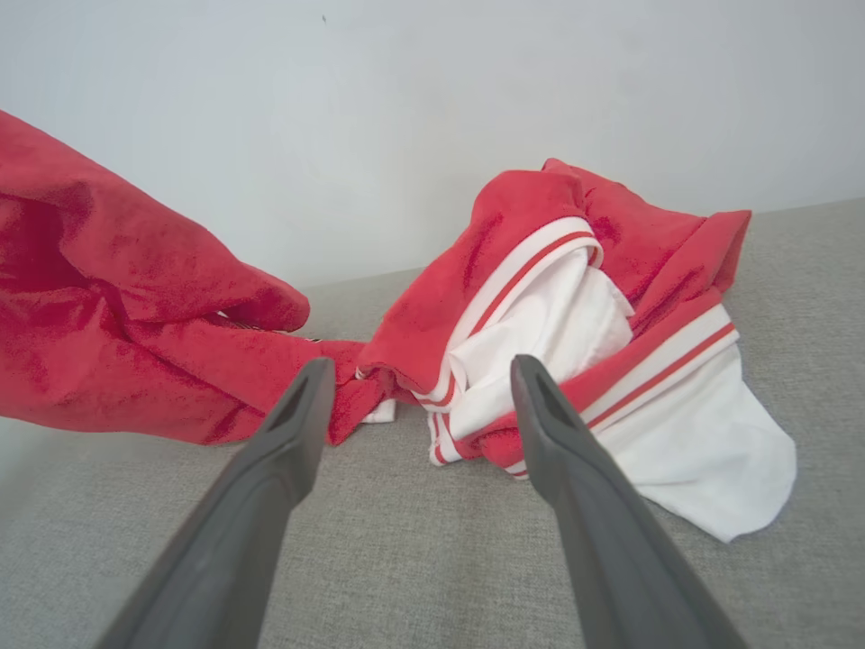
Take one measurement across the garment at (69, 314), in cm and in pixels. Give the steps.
True span ~ 14.2 cm
Edges: (11, 416), (140, 192)
Span in pixels = sqrt((140 - 11)**2 + (416 - 192)**2) = 258 px
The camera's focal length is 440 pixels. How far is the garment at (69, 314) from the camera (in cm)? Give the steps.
Distance = focal length * true span / span in pixels = 440 * 14.2 / 258 = 24.2 cm
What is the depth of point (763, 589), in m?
0.145
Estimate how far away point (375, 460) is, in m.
0.243
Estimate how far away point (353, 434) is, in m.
0.263
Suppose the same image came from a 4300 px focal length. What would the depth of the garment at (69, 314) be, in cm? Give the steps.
Distance = focal length * true span / span in pixels = 4300 * 14.2 / 258 = 236.7 cm
